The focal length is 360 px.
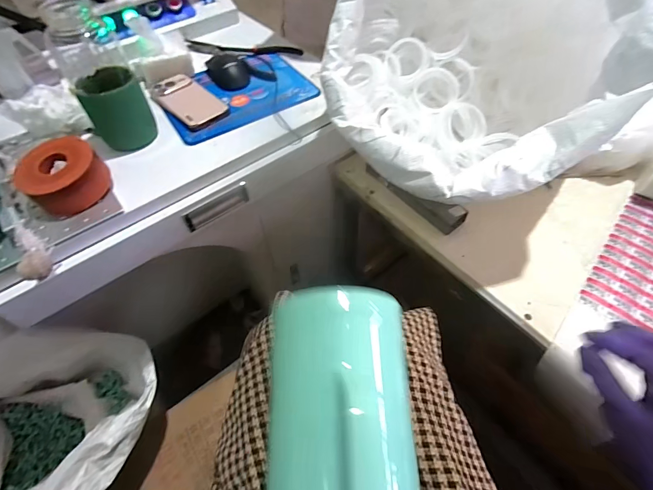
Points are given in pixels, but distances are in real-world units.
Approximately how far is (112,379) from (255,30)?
87.7 cm

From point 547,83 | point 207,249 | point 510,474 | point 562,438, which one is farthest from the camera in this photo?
point 207,249

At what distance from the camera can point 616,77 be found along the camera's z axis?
0.37 m

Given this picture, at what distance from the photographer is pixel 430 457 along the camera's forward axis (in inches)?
14.06

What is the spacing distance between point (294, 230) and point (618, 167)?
0.61m

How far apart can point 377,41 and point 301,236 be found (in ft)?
1.38

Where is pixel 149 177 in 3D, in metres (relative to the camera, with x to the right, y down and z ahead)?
(-0.261, -0.100, 0.530)

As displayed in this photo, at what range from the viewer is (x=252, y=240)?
0.72 metres

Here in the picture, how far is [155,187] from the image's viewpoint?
0.52m

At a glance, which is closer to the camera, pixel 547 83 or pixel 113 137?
pixel 547 83

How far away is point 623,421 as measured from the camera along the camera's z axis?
12.29 inches

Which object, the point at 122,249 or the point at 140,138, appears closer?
the point at 122,249

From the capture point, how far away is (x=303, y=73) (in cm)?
67.5

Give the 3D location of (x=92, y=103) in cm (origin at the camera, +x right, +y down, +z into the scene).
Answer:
(-33.1, -20.0, 50.6)

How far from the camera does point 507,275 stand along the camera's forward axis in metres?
0.54

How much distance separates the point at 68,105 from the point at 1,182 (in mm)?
163

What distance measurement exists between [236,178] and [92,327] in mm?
519

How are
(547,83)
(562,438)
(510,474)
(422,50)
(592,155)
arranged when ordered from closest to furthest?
(547,83), (422,50), (592,155), (562,438), (510,474)

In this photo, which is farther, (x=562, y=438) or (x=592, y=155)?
(x=562, y=438)

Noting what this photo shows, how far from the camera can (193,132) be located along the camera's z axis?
0.59 meters

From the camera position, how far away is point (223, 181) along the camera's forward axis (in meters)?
0.56

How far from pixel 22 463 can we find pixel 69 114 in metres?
0.81

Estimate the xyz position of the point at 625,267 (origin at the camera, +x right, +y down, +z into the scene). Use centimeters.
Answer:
(44.5, 3.3, 53.5)
